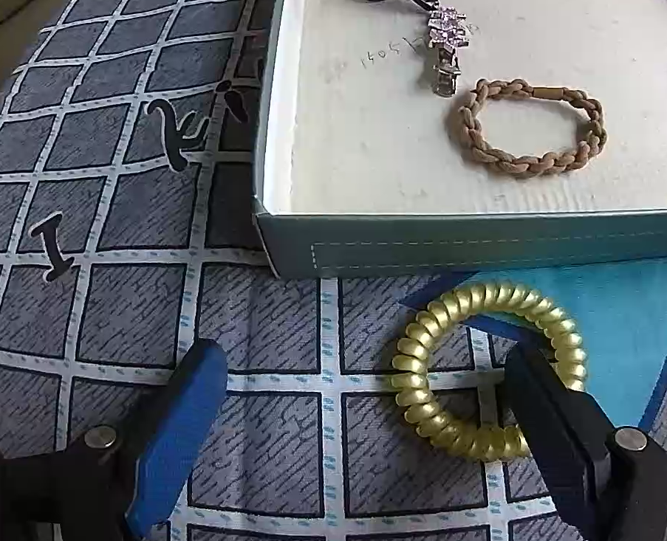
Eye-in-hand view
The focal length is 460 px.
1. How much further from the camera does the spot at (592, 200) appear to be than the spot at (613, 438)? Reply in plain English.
Roughly 7.3 cm.
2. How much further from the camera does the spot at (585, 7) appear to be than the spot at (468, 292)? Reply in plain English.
Roughly 7.2 cm.
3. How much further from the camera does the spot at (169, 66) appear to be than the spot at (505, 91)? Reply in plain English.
Roughly 2.7 cm.
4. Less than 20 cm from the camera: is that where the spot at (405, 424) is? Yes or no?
yes
